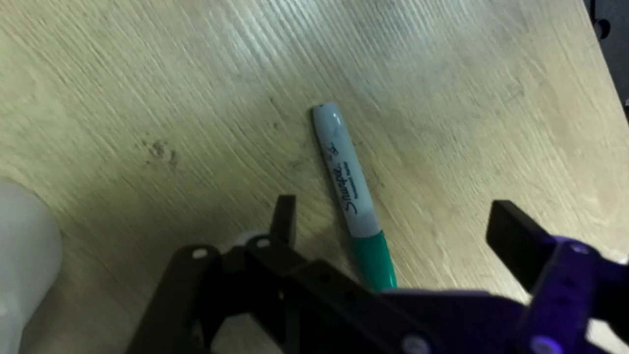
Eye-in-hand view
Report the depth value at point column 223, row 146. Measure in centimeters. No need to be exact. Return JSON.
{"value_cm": 22}
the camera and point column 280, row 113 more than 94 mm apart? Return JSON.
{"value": true}
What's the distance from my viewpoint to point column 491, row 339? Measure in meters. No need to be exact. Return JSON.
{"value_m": 0.08}
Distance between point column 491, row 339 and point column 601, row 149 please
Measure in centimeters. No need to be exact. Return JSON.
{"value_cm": 28}
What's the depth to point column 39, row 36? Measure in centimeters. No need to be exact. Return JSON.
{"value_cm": 20}
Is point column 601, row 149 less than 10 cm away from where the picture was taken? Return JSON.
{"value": false}
